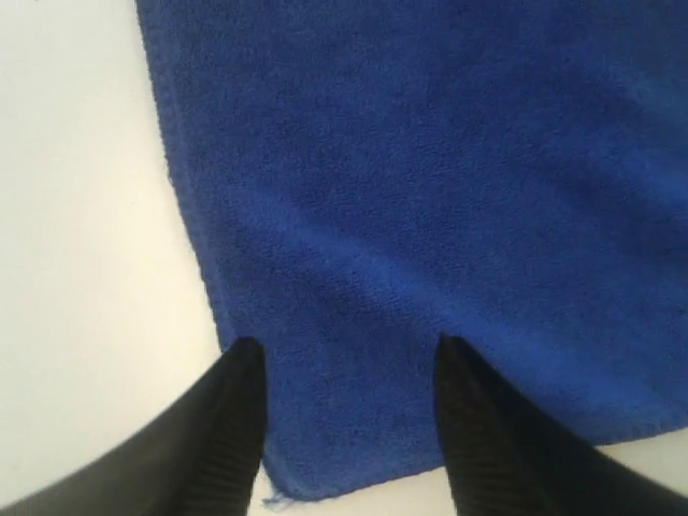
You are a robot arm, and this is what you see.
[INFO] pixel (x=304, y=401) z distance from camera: 0.172 m
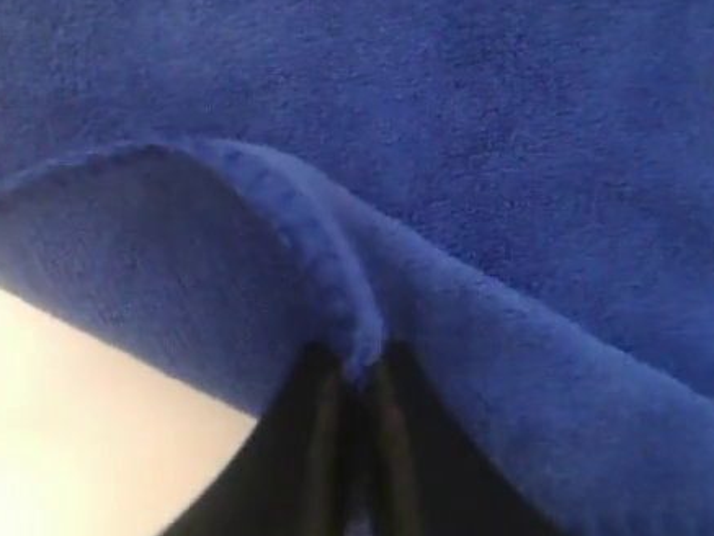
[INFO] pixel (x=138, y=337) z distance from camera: 0.127 m
